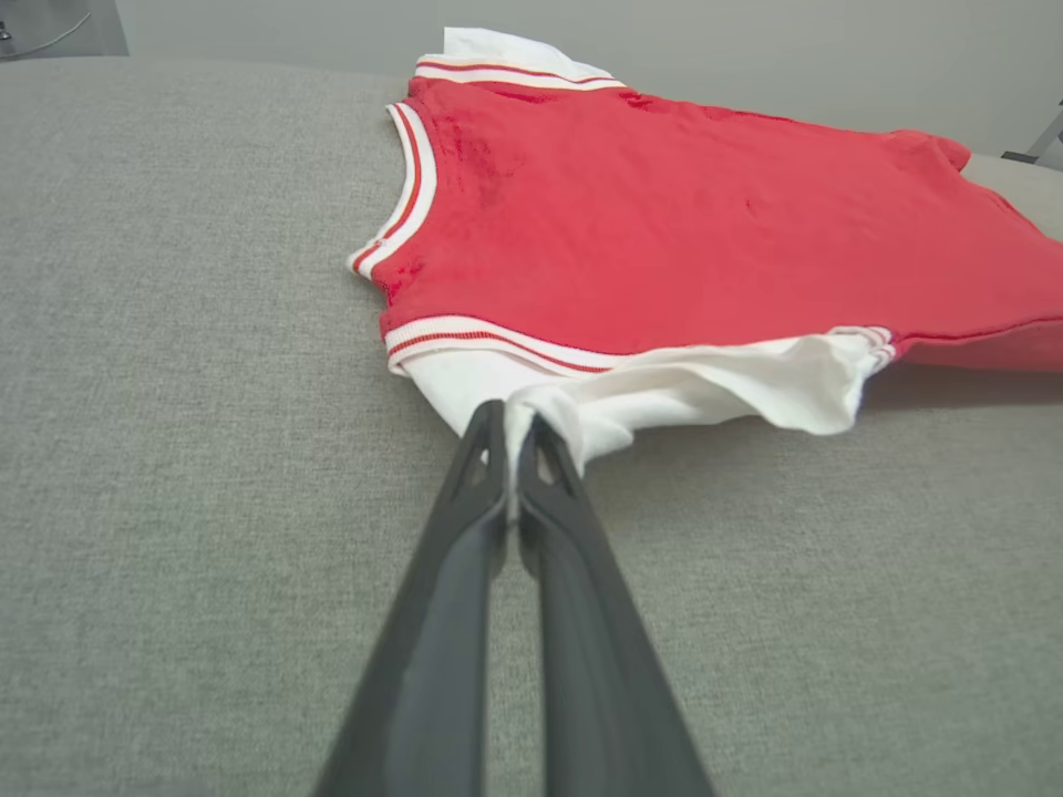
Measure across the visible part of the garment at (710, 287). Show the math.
Physical size ~ 33.4 cm
Edge pixels: (394, 213), (1061, 370)
Size in pixels = sqrt((1061 - 394)**2 + (370 - 213)**2) = 685 px
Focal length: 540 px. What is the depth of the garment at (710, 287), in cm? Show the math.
Distance from the camera = focal length * physical size / size in pixels = 540 * 33.4 / 685 = 26.3 cm
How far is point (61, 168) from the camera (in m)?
0.257
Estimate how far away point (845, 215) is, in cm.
31.6
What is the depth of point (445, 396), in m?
0.175
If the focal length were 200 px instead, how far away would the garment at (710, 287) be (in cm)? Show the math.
Distance from the camera = focal length * physical size / size in pixels = 200 * 33.4 / 685 = 9.8 cm
